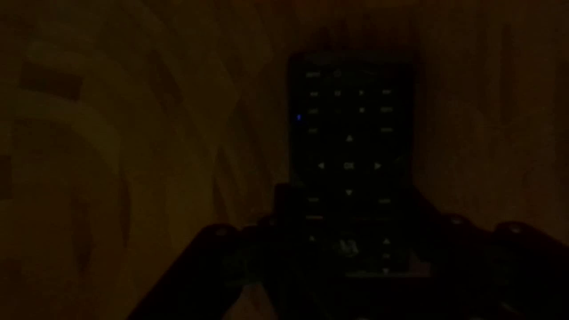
If you measured from the camera, would the surface at 432,184 or the surface at 486,20 be closer?
The surface at 486,20
Quick one: depth of the black remote control at 349,134?
About 14.4 centimeters
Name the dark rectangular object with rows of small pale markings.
It is a remote control.
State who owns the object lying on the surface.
The photo can't tell who owns it.
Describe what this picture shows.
In a very dim scene, a dark remote control with pale button markings lies on a brown, wood-like surface, with the dark fingers of a gripper reaching in from the bottom.
